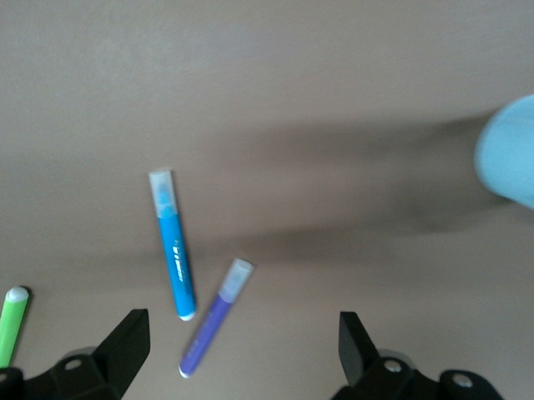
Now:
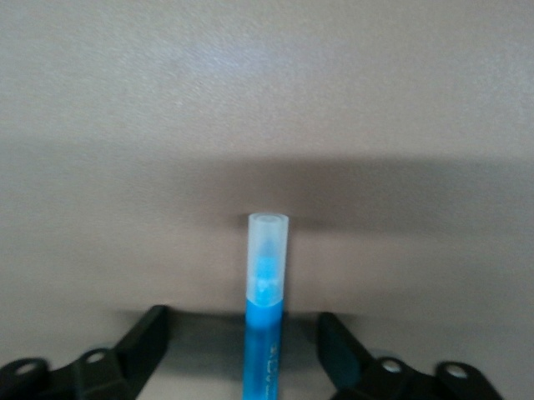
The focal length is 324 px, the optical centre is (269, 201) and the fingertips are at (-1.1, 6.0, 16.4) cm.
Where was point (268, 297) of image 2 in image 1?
[167, 212]
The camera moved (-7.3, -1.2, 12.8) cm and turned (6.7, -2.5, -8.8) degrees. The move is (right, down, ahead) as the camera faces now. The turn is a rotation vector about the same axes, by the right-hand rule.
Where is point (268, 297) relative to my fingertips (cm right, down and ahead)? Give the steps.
Same point in image 1: (167, 212)
Lens distortion: small
With the camera's turn undone = (167, 212) rotated by (-6.7, 2.5, 8.8) degrees = (178, 235)
Shift in x = 178 - 268 = -90 px
Pixels from centre = 178 - 269 = -91 px
Depth = (focal length * move right - pixels from centre * move ahead) / shift = (324 * (-7.3) - (-91) * 12.8) / (-90) = (-2365.2 - (-1164.8)) / (-90) = -1200.4 / (-90) = 13.3 cm
Right of the camera = (x - centre x) * depth / focal length = (268 - 269) * 13.3 / 324 = 0.0 cm
Down from the camera = (y - centre y) * depth / focal length = (297 - 201) * 13.3 / 324 = 3.9 cm
Offset = (right, down, depth) - fingertips = (0.0, 3.9, 13.3) - (-1.1, 6.0, 16.4) = (1.1, -2.1, -3.1) cm
Between the fingers? no
